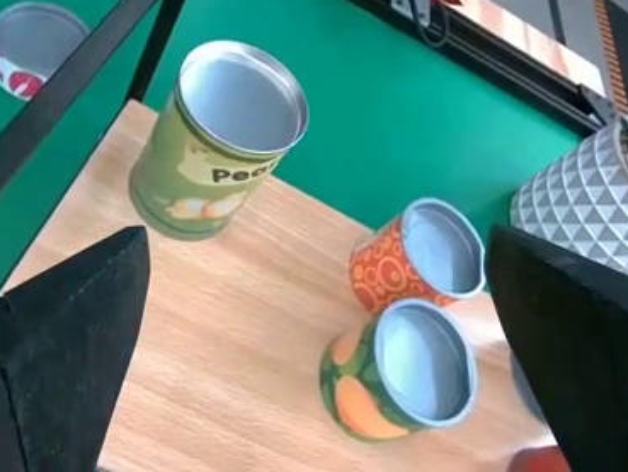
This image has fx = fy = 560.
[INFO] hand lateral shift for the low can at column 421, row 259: 7.4 centimetres to the right
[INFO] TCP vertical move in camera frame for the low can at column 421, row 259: down
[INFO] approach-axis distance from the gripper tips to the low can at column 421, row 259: 19.2 centimetres
